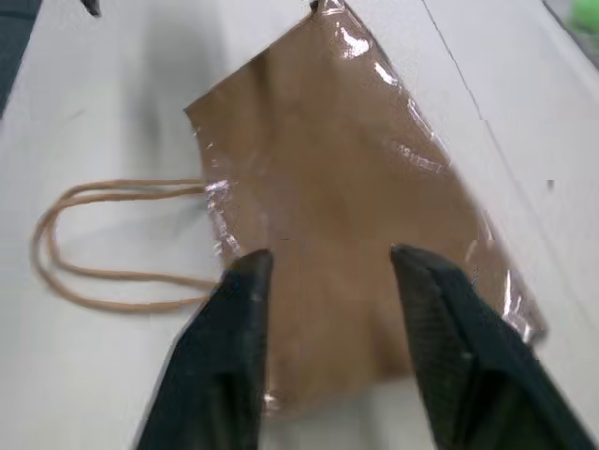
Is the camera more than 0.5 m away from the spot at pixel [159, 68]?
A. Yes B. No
B. No
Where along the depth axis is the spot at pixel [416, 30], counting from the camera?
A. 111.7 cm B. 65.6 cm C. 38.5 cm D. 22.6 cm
C. 38.5 cm
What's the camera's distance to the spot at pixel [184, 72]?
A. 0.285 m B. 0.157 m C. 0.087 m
A. 0.285 m
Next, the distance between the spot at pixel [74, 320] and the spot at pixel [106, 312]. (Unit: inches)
0.6 in
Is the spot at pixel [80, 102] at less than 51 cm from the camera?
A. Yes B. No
A. Yes
